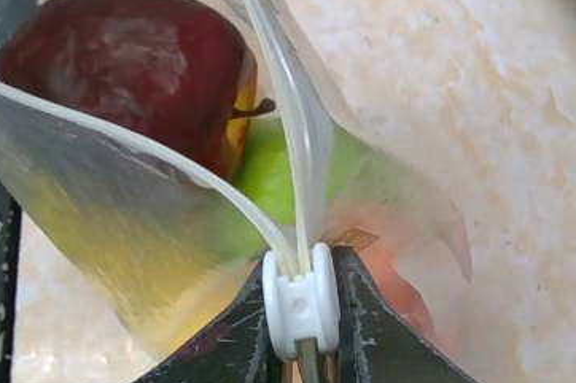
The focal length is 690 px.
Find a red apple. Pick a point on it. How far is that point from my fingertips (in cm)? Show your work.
Where the fingertips would meet: at (316, 260), depth ≈ 14.9 cm
Red apple: at (124, 53), depth ≈ 19.8 cm
Forward = object depth - fingertip depth = 19.8 - 14.9 = 4.9 cm
Right of the fingertips ≈ -5.6 cm
Down from the fingertips ≈ -5.3 cm
Straight-line distance = √(forward² + right² + down²) = √(4.9² + (-5.6)² + (-5.3)²) = 9.1 cm
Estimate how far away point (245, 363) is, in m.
0.084
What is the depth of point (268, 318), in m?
0.104
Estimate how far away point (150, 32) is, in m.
0.201
